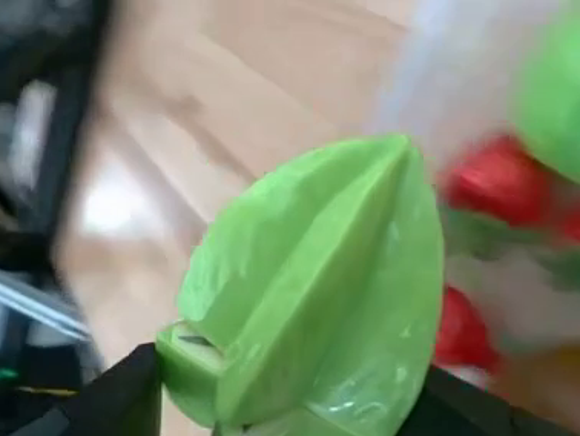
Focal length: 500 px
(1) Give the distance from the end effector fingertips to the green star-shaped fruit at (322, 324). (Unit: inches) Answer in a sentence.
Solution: The gap from the gripper tips to the green star-shaped fruit at (322, 324) is around 1.3 inches.
